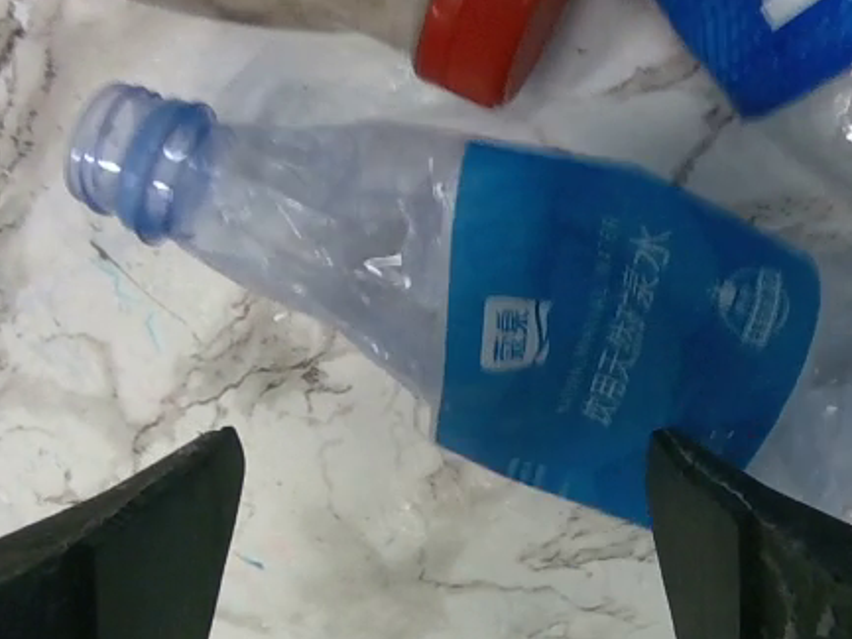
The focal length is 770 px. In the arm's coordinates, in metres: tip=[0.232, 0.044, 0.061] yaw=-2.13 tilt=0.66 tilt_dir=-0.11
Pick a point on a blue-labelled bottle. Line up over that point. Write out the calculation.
Blue-labelled bottle: at (571, 305)
Spot straight below the gripper: (442, 448)
Gap right in the picture ≈ 0.025 m
Gap up in the picture ≈ 0.030 m
Picture right, in the arm's axes = (cos(yaw), sin(yaw)) = (cos(-2.13), sin(-2.13)) = (-0.531, -0.848)
Picture up, in the arm's axes = (-sin(yaw), cos(yaw)) = (0.848, -0.531)
Move = gap right × picture right + gap up × picture up = 0.025 × (-0.531, -0.848) + 0.030 × (0.848, -0.531) = (0.012, -0.037) m
Goal = tip + move = (0.232, 0.044) + (0.012, -0.037) = (0.244, 0.007) m
Distance to move = √(0.012² + (-0.037)²) = 0.039 m
Lined up before moving (within 0.02 m)? 0.039 ≥ 0.02, so no
